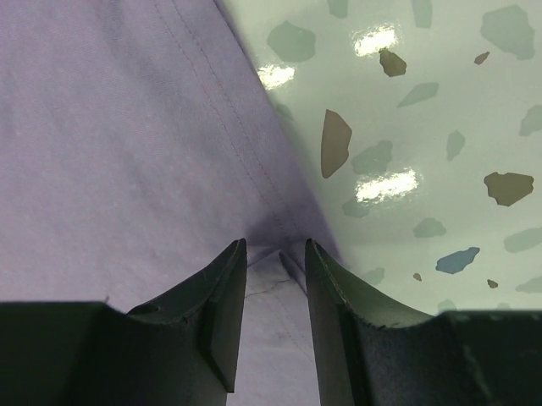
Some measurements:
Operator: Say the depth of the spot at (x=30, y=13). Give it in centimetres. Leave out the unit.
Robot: 13
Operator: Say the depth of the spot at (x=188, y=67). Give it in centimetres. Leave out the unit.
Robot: 13
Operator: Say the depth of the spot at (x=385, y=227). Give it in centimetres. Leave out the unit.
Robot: 15
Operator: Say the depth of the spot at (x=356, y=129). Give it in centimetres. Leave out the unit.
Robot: 13
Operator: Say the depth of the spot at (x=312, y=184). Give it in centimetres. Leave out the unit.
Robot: 14
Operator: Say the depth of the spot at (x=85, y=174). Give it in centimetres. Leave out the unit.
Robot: 15
